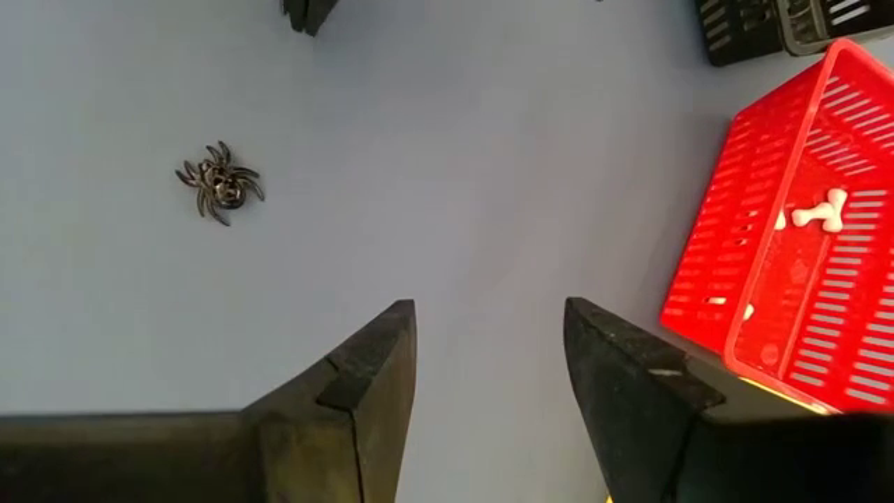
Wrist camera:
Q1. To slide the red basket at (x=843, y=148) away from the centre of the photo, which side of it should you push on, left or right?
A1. left

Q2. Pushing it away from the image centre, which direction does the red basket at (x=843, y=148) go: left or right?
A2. right

